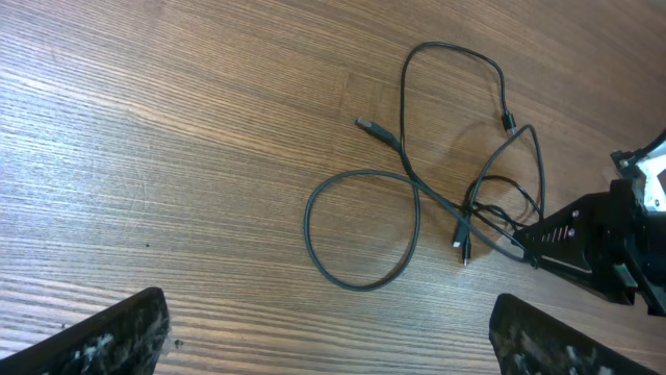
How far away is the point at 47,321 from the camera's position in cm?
22.4

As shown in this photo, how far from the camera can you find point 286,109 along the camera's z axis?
295 mm

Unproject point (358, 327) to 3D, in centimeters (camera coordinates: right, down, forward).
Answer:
(2.2, 12.4, 30.1)

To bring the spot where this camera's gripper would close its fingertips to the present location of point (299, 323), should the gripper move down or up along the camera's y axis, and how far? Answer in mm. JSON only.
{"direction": "down", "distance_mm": 79}

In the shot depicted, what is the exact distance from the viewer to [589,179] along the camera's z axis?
42.9 centimetres

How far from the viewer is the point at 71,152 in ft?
0.78

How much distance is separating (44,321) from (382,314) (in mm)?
255

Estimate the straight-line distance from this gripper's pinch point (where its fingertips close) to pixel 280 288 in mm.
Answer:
196

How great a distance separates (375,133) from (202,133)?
15.1 centimetres

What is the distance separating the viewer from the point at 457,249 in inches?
13.62

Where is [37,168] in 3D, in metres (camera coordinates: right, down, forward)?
(-0.203, -0.014, 0.229)

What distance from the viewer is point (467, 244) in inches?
13.72

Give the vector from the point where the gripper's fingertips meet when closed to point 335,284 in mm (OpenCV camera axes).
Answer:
(3, 51, 202)

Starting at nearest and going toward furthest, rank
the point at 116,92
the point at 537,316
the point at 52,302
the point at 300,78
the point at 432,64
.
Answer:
the point at 537,316 → the point at 52,302 → the point at 116,92 → the point at 300,78 → the point at 432,64

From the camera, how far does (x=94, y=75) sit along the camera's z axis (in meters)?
0.24

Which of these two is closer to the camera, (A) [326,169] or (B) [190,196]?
(B) [190,196]

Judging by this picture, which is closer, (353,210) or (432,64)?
(353,210)

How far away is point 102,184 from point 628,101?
0.64m

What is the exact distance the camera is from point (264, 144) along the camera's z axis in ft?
0.94

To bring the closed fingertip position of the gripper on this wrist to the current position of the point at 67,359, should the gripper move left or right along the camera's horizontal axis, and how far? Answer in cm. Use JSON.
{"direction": "left", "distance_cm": 4.7}

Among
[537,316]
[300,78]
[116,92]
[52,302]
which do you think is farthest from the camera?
[300,78]

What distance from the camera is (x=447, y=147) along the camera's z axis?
0.35 meters

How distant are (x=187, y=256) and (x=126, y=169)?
7.9 centimetres

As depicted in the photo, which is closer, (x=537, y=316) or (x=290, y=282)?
(x=537, y=316)

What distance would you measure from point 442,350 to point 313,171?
217 mm

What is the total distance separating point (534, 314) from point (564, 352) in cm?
1.1

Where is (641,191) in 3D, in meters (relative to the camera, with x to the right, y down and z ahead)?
(0.244, 0.002, 0.265)
